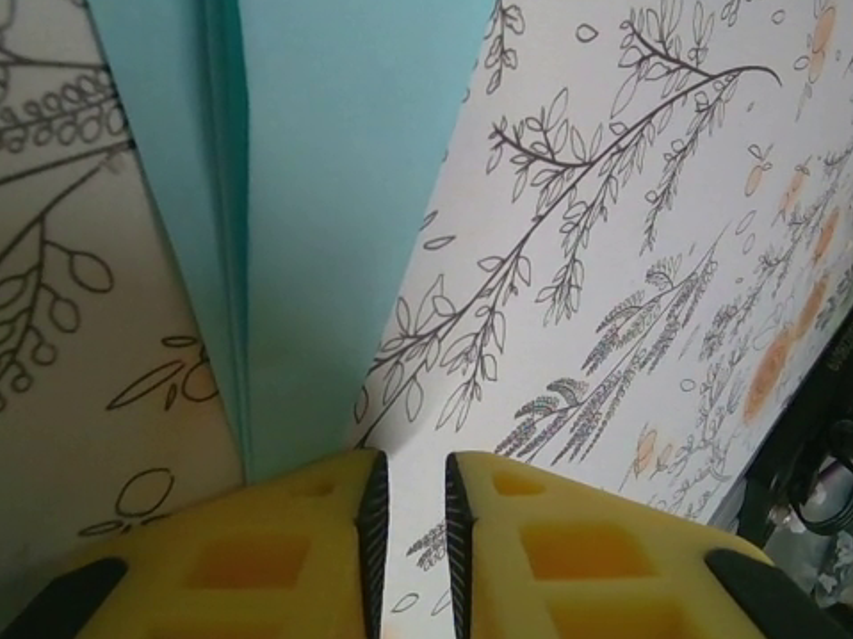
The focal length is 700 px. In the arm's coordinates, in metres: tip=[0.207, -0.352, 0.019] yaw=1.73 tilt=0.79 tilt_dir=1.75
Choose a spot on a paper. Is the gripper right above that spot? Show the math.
Paper: pixel (360, 66)
Spot straight below the gripper: (384, 458)
Gap right in the image ≈ -0.003 m
Gap up in the image ≈ 0.056 m
Image right, in the arm's axes = (cos(yaw), sin(yaw)) = (cos(1.73), sin(1.73)) = (-0.159, 0.987)
Image up, in the arm's axes = (-sin(yaw), cos(yaw)) = (-0.987, -0.159)
Move = gap right × image right + gap up × image up = -0.003 × (-0.159, 0.987) + 0.056 × (-0.987, -0.159) = (-0.055, -0.012) m
Goal = tip + move = (0.207, -0.352) + (-0.055, -0.012) = (0.152, -0.364) m
Distance to move = √((-0.055)² + (-0.012)²) = 0.056 m
Lined up (within 0.02 m)? 0.056 ≥ 0.02, so no
